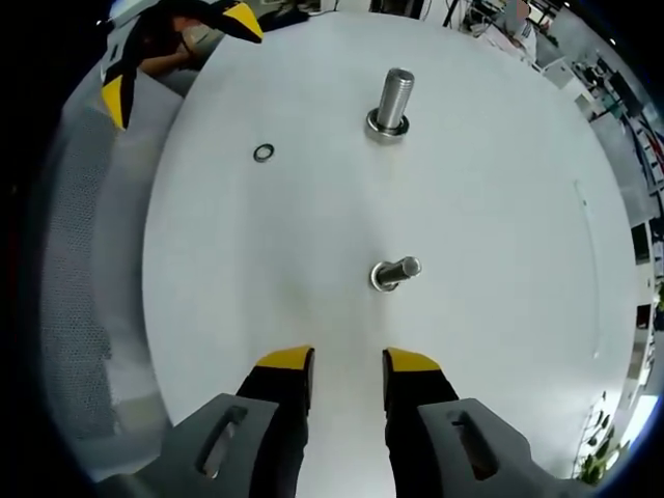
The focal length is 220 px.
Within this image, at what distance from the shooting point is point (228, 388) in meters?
0.126

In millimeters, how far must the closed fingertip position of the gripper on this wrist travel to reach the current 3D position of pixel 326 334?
19

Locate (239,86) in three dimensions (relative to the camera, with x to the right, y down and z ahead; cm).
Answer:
(-11.6, -19.3, 17.9)

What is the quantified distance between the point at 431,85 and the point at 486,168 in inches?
4.86

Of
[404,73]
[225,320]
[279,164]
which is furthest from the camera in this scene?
[279,164]

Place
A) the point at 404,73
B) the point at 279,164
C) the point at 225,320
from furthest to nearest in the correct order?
1. the point at 279,164
2. the point at 225,320
3. the point at 404,73

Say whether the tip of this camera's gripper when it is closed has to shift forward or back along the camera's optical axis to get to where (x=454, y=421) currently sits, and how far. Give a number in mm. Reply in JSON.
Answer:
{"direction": "back", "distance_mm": 80}

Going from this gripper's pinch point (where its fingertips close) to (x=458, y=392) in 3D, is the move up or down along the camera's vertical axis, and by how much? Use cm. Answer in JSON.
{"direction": "down", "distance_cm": 4.7}

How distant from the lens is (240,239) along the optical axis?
14.6 centimetres

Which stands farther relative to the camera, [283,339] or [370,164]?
[370,164]

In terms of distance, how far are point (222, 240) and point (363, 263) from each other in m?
0.103

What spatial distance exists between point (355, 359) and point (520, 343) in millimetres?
154

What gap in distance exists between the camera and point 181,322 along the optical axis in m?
0.133

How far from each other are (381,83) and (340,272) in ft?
0.670

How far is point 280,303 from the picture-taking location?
0.457 feet

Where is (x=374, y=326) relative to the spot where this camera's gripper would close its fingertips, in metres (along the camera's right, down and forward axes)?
(0.018, -0.014, 0.013)

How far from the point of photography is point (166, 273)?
139mm

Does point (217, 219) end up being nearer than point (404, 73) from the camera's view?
No

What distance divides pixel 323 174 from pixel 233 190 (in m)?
0.071

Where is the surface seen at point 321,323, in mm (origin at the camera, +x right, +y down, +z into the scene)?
(-12, 45, 138)

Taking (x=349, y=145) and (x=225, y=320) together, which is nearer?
(x=225, y=320)

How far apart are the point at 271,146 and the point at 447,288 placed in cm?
17.7

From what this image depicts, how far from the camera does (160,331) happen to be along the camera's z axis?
0.130 metres

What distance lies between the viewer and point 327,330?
137 mm

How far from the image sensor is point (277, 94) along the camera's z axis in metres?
0.175

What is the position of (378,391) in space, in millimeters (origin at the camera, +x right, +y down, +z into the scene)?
(26, 95, 130)

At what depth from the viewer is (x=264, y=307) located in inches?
5.45
